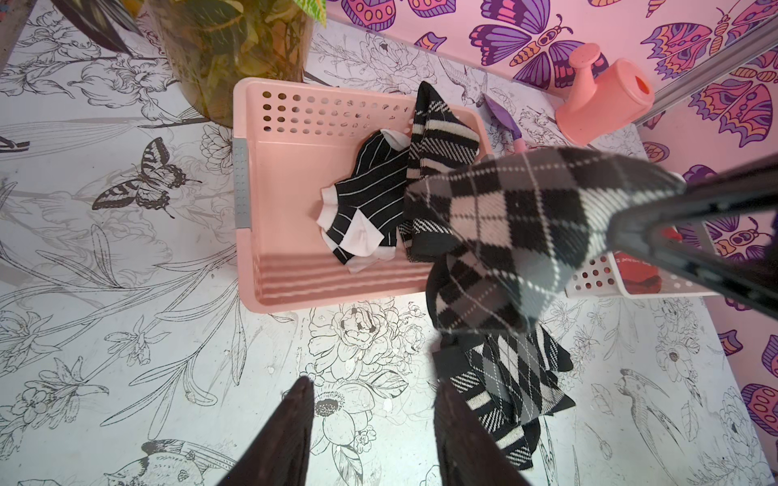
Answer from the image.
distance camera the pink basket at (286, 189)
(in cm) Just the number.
32.3

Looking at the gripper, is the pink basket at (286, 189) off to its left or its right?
left

